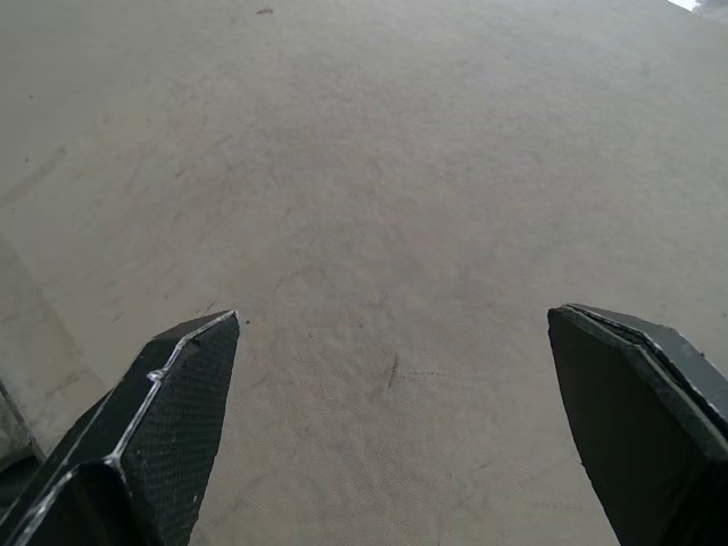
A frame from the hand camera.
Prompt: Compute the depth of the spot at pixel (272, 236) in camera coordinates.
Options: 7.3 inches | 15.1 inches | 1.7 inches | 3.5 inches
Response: 7.3 inches

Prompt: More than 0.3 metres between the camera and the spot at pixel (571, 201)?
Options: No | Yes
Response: No

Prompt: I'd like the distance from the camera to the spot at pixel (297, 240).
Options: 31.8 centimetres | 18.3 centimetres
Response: 18.3 centimetres

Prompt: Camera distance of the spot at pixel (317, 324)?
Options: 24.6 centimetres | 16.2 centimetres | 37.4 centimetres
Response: 16.2 centimetres

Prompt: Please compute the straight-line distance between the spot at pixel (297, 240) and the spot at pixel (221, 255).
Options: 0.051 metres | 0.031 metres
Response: 0.031 metres

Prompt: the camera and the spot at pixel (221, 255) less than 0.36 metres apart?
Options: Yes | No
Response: Yes

